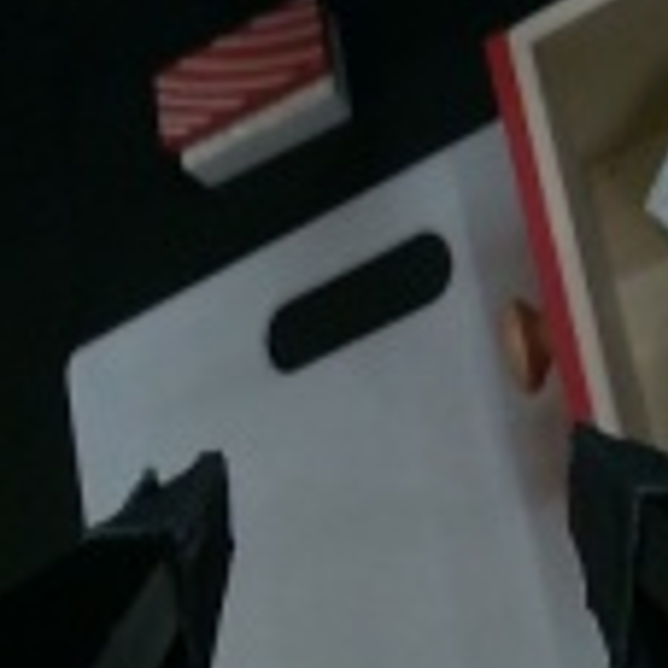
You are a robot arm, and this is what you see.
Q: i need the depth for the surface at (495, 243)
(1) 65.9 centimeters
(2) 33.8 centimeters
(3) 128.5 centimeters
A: 2
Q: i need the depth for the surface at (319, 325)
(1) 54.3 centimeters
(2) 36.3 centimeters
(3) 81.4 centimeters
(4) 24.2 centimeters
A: 2
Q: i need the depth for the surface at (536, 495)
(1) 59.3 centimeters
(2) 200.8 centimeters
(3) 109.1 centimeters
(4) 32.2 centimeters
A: 4
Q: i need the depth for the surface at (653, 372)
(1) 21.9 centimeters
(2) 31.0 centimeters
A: 2
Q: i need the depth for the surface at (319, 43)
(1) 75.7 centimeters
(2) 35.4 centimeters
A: 2
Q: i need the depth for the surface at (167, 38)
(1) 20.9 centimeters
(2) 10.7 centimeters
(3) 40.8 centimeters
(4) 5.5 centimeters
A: 3
